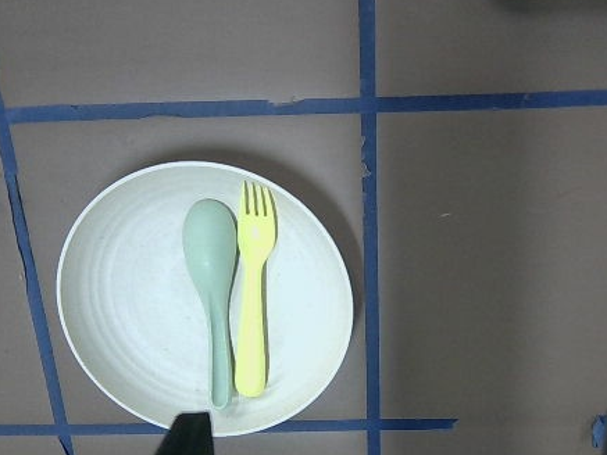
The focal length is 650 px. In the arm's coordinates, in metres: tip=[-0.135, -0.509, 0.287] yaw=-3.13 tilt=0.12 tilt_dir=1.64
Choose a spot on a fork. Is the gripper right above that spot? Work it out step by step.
Fork: at (257, 226)
Going straight down, the gripper lands at: (383, 187)
Error right in the image: about -0.084 m
Error up in the image: about -0.022 m
Image right, in the arm's axes = (cos(yaw), sin(yaw)) = (cos(-3.13), sin(-3.13)) = (-1.000, -0.012)
Image up, in the arm's axes = (-sin(yaw), cos(yaw)) = (0.012, -1.000)
Move = error right * image right + error up * image up = -0.084 * (-1.000, -0.012) + (-0.022) * (0.012, -1.000) = (0.084, 0.023) m
Goal = tip + move = (-0.135, -0.509) + (0.084, 0.023) = (-0.051, -0.486) m
Length of the move = sqrt(0.084^2 + 0.023^2) = 0.087 m
Lined up (within 0.02 m)? 0.087 >= 0.02, so no
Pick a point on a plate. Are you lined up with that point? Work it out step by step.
Plate: at (131, 311)
Going straight down, the gripper lands at: (383, 187)
Error right in the image: about -0.181 m
Error up in the image: about -0.085 m
Image right, in the arm's axes = (cos(yaw), sin(yaw)) = (cos(-3.13), sin(-3.13)) = (-1.000, -0.012)
Image up, in the arm's axes = (-sin(yaw), cos(yaw)) = (0.012, -1.000)
Move = error right * image right + error up * image up = -0.181 * (-1.000, -0.012) + (-0.085) * (0.012, -1.000) = (0.180, 0.087) m
Goal = tip + move = (-0.135, -0.509) + (0.180, 0.087) = (0.045, -0.422) m
Length of the move = sqrt(0.180^2 + 0.087^2) = 0.200 m
Lined up (within 0.02 m)? 0.200 >= 0.02, so no
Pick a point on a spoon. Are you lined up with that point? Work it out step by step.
Spoon: at (207, 230)
Going straight down, the gripper lands at: (383, 187)
Error right in the image: about -0.117 m
Error up in the image: about -0.025 m
Image right, in the arm's axes = (cos(yaw), sin(yaw)) = (cos(-3.13), sin(-3.13)) = (-1.000, -0.012)
Image up, in the arm's axes = (-sin(yaw), cos(yaw)) = (0.012, -1.000)
Move = error right * image right + error up * image up = -0.117 * (-1.000, -0.012) + (-0.025) * (0.012, -1.000) = (0.117, 0.026) m
Goal = tip + move = (-0.135, -0.509) + (0.117, 0.026) = (-0.018, -0.483) m
Length of the move = sqrt(0.117^2 + 0.026^2) = 0.120 m
Lined up (within 0.02 m)? 0.120 >= 0.02, so no
